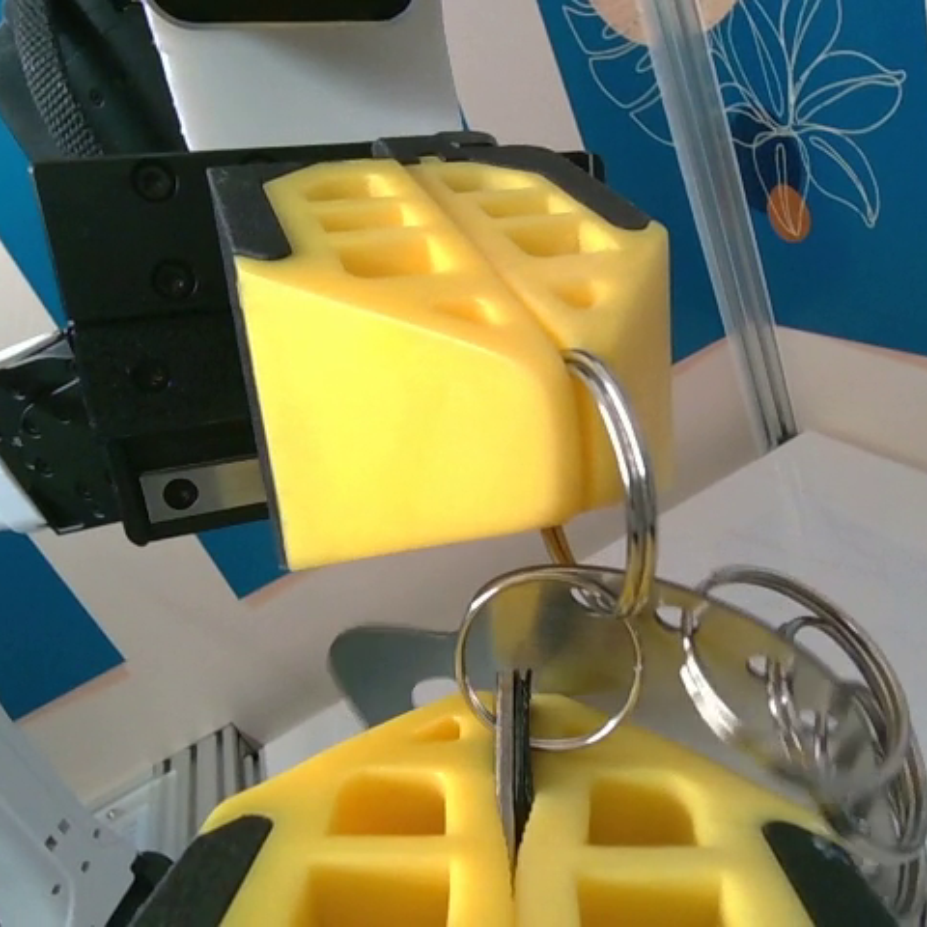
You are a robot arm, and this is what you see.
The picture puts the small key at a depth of 0.069 m.
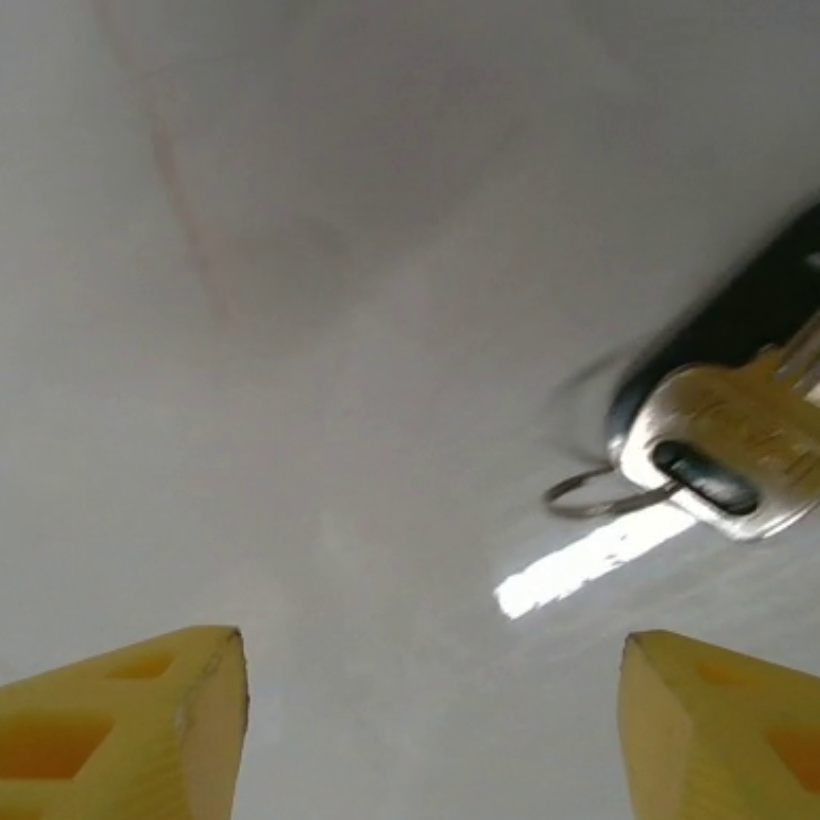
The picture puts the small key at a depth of 0.100 m.
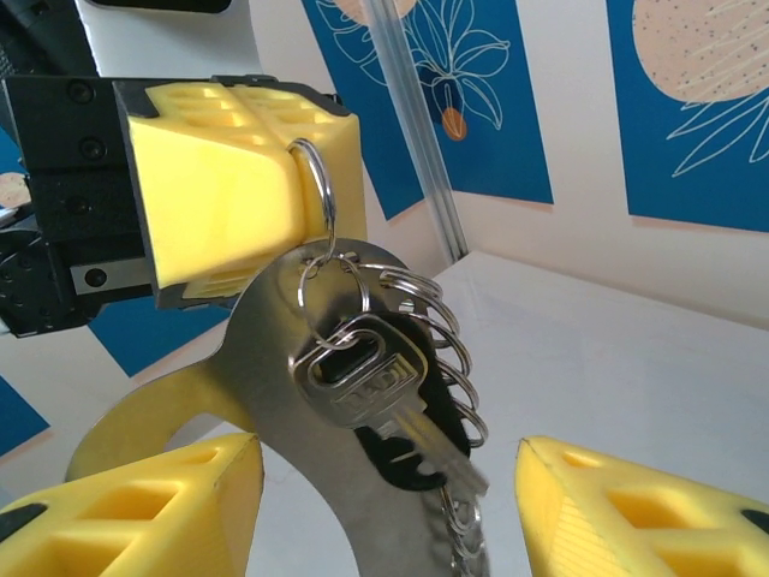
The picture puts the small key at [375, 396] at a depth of 0.094 m.
